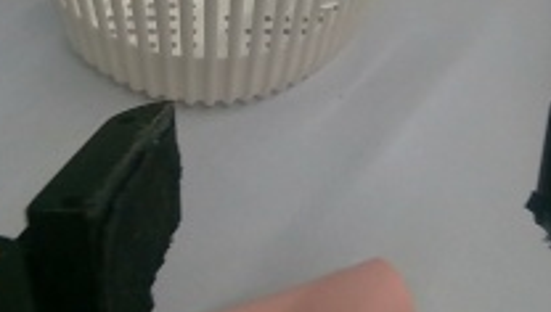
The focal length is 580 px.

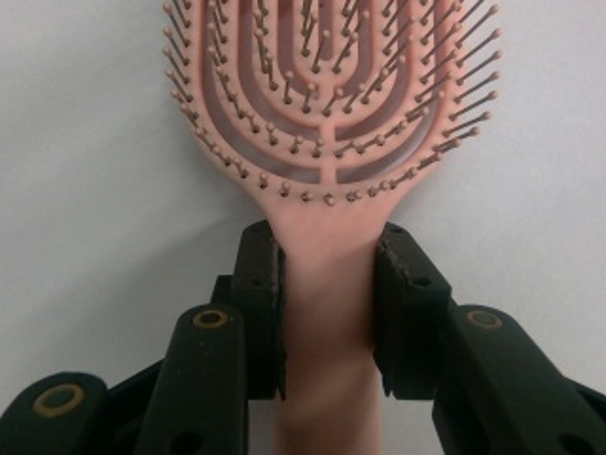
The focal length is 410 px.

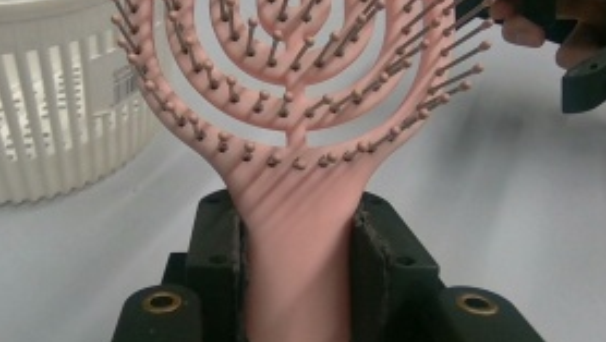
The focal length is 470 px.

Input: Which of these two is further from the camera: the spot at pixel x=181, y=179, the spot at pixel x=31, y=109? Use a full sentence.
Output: When the spot at pixel x=181, y=179 and the spot at pixel x=31, y=109 are compared by camera distance, the farther is the spot at pixel x=181, y=179.
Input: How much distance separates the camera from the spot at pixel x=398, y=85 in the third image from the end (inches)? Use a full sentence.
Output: The distance from the camera to the spot at pixel x=398, y=85 in the third image from the end comes out to 9.7 in.
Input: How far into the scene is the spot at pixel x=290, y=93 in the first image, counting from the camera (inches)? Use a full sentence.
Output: Measured from the camera, the spot at pixel x=290, y=93 in the first image is 9.4 in away.
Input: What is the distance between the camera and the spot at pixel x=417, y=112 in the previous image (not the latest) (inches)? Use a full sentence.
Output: Along the camera's viewing axis, the spot at pixel x=417, y=112 in the previous image (not the latest) is 3.2 in out.
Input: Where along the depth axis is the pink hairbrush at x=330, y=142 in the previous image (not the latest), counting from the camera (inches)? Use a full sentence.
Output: The distance from the camera to the pink hairbrush at x=330, y=142 in the previous image (not the latest) comes out to 3.1 in.
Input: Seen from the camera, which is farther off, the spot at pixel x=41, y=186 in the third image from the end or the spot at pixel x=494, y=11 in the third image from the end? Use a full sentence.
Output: Of the spot at pixel x=41, y=186 in the third image from the end and the spot at pixel x=494, y=11 in the third image from the end, the one sitting further away is the spot at pixel x=494, y=11 in the third image from the end.
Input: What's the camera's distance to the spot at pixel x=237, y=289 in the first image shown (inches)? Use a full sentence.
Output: The camera is separated from the spot at pixel x=237, y=289 in the first image shown by 7.4 in.
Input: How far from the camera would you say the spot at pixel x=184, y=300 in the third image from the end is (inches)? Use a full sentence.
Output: In camera coordinates, the spot at pixel x=184, y=300 in the third image from the end has a depth of 7.3 in.
